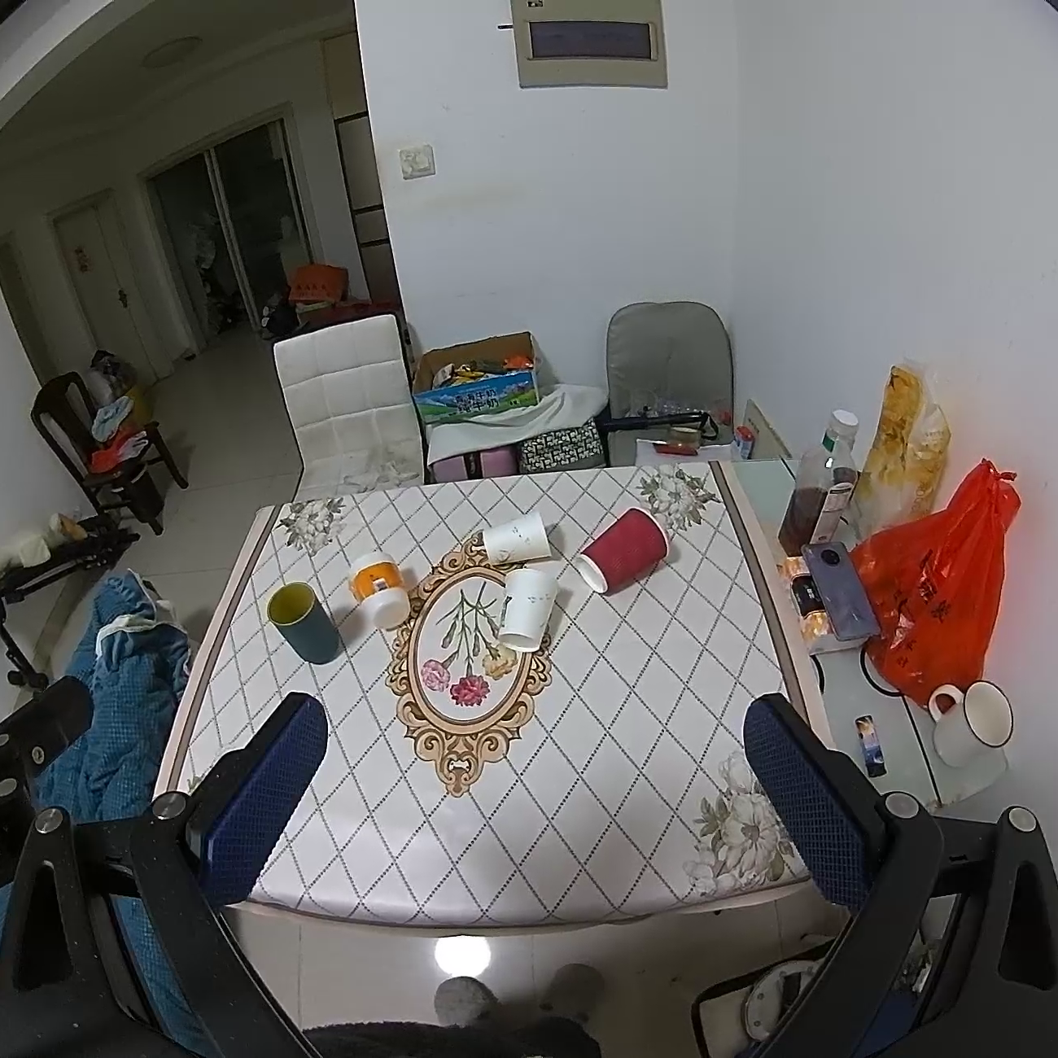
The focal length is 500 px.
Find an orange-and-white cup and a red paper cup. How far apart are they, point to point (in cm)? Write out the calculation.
Orange-and-white cup: pixel (378, 589), depth: about 67.3 cm
Red paper cup: pixel (636, 541), depth: about 69.3 cm
Offset across the image: about 36.6 cm
Depth offset = 69.3 - 67.3 = 2.0 cm
Total distance = sqrt(offset across the image^2 + depth offset^2) = sqrt(36.6^2 + 2.0^2) = 36.7 cm
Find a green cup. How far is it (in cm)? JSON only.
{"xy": [301, 618], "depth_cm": 59.1}
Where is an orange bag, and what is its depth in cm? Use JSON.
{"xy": [934, 574], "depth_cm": 48.6}
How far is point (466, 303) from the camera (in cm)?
140.0
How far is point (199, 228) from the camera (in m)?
3.43
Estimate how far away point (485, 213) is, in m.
1.19
